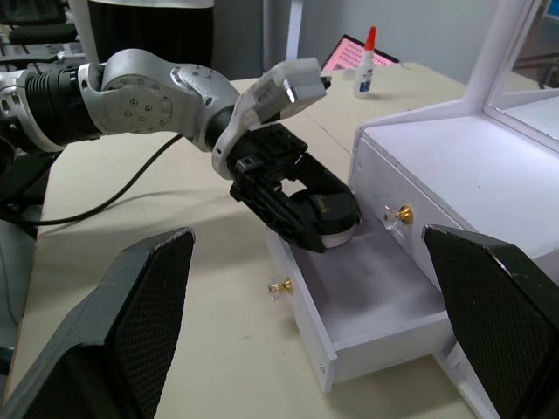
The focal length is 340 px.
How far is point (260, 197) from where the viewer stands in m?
0.245

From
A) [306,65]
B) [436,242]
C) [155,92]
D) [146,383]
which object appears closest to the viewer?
[146,383]

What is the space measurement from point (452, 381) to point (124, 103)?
31.3cm

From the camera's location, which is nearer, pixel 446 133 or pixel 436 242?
pixel 436 242

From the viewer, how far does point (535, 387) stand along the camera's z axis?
0.062 m

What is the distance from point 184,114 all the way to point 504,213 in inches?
9.28

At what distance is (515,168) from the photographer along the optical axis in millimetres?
237

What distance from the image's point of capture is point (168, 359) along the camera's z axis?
0.079m

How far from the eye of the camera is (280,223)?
0.244m

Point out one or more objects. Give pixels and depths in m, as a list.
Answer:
- compact (327, 209): 0.258 m

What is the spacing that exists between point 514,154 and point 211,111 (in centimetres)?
23.1

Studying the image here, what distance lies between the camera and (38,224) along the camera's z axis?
1.148ft

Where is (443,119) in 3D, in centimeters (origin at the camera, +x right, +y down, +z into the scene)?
(14.3, -7.5, 30.1)

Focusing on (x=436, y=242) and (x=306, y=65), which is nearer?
(x=436, y=242)

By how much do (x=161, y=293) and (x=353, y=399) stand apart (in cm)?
20.7

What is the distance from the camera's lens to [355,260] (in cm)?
30.9

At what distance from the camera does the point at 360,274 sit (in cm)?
29.9

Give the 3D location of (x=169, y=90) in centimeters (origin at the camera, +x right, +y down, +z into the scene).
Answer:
(-8.5, -8.7, 26.5)
